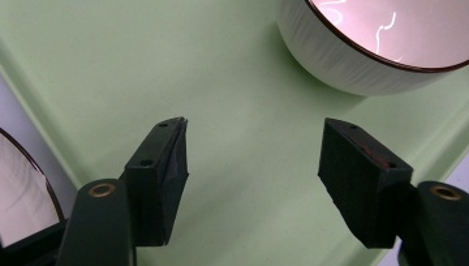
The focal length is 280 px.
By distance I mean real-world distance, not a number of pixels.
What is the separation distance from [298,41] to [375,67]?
0.190ft

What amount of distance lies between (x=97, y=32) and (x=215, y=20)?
103 millimetres

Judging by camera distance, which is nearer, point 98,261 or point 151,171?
point 98,261

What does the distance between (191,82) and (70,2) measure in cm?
11.7

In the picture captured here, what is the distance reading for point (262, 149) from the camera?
0.763ft

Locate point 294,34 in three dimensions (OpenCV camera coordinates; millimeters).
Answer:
(45, -74, 211)

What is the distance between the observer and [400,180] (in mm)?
74

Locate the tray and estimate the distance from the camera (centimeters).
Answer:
(146, 53), 22.8 centimeters

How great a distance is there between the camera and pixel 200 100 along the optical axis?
0.23 m

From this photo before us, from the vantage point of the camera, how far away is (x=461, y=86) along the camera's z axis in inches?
12.23

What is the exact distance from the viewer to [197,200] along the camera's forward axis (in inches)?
7.90

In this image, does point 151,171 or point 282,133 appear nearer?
point 151,171

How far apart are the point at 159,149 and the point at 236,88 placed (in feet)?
0.56

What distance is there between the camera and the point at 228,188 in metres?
0.21

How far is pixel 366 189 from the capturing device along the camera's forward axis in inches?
3.14

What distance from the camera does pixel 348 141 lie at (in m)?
0.09

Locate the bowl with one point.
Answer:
(394,23)

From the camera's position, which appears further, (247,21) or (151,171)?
(247,21)

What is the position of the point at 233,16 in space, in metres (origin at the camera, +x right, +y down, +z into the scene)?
(-0.001, -0.111, 0.267)
